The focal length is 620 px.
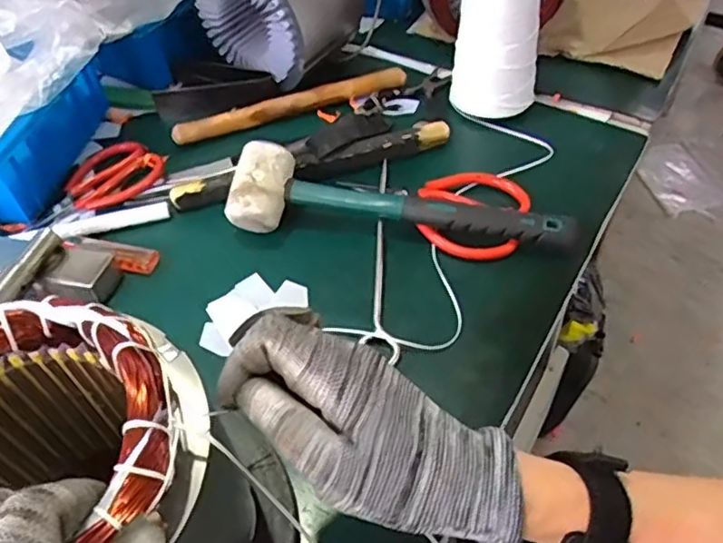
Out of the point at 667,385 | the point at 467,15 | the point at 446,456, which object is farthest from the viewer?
the point at 667,385

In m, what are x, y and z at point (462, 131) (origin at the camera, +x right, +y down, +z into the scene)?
(0.100, -0.140, 0.620)

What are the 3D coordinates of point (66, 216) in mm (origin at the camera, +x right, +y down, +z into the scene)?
(-269, -50, 566)

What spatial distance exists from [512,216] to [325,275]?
0.160 meters

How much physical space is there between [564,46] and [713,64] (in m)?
1.323

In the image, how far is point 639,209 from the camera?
1529 mm

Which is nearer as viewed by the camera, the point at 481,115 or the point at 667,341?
the point at 481,115

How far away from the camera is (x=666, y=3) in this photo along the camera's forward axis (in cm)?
66.2

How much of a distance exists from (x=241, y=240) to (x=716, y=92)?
6.105 ft

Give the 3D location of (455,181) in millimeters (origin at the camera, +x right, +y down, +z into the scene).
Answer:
(85, -82, 563)

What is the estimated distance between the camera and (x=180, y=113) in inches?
25.89

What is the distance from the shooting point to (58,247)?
50.4cm

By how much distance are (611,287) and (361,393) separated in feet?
4.015

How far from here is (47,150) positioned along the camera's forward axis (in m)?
0.576

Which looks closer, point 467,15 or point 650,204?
point 467,15

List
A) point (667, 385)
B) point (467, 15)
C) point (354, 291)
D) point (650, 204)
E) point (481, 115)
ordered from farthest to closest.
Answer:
point (650, 204) > point (667, 385) > point (481, 115) > point (467, 15) > point (354, 291)

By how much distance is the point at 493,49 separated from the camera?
0.587 m

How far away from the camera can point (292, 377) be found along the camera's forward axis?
265 millimetres

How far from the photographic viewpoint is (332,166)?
580mm

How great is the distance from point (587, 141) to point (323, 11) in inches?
12.00

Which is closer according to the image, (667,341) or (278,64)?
(278,64)

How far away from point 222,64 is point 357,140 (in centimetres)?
20.3

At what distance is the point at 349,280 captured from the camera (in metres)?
0.509
